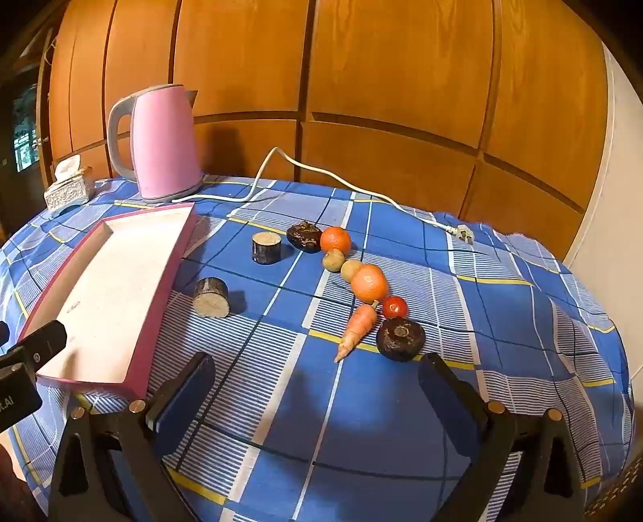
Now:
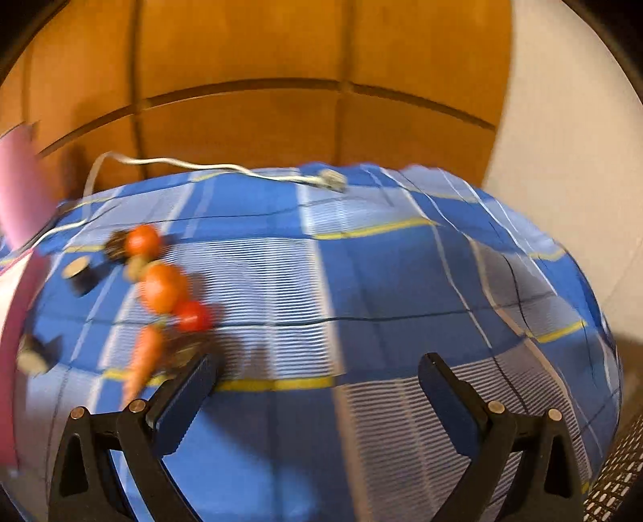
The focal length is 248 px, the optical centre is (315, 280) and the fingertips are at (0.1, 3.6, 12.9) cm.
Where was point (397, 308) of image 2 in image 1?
[505, 335]
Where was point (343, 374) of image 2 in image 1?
[479, 364]
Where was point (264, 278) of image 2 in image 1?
[430, 295]
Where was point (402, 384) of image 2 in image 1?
[508, 379]
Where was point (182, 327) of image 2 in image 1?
[386, 313]
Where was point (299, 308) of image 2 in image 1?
[454, 321]
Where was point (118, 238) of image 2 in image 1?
[306, 229]
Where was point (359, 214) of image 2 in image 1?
[483, 266]
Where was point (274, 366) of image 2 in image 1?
[443, 351]
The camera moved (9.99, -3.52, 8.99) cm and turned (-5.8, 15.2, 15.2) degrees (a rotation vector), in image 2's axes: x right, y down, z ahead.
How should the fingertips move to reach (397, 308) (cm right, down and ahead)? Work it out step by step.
Same point in image 1: (505, 335)
Lens distortion: large, but it has little effect on this depth
With the camera's turn undone = (505, 335) rotated by (5.8, -15.2, -15.2) degrees = (419, 268)
Disparity in y = 268 - 308 = -40 px
Pixels from centre = 268 - 280 = -12 px
Depth = (focal length * move down - pixels from centre * move ahead) / disparity = (248 * (-3.52) - (-12) * 8.99) / (-40) = (-872.96 - (-107.88)) / (-40) = -765.08 / (-40) = 19.1 cm
Right of the camera ≈ 6.6 cm
Down from the camera ≈ 2.3 cm
Offset = (right, down, depth) - fingertips = (6.6, 2.3, 19.1) - (0.1, 3.6, 12.9) = (6.5, -1.3, 6.2) cm
If I closed now, would that point be between the fingertips? no
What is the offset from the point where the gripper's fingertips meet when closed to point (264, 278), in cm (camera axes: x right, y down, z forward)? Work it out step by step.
Same point in image 1: (430, 295)
Lens distortion: too large to triangulate
Depth ≈ 20.7 cm
Right of the camera = (x - centre x) * depth / focal length = (264 - 315) * 20.7 / 248 = -4.3 cm
Down from the camera = (y - centre y) * depth / focal length = (278 - 280) * 20.7 / 248 = -0.2 cm
Offset = (right, down, depth) - fingertips = (-4.3, -0.2, 20.7) - (0.1, 3.6, 12.9) = (-4.4, -3.8, 7.8) cm
If I closed now, would that point be between the fingertips? no
